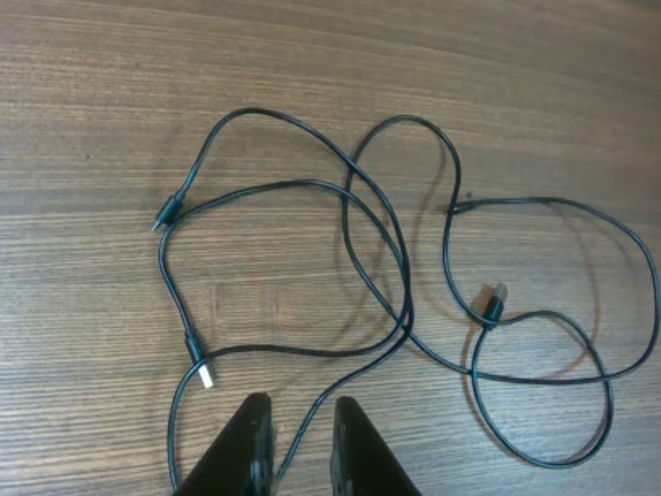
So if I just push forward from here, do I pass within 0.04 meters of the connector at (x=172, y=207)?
Nope
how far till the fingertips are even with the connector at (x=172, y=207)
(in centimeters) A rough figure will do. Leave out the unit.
21
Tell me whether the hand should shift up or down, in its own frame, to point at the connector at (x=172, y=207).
down
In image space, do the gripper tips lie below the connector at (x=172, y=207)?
Yep
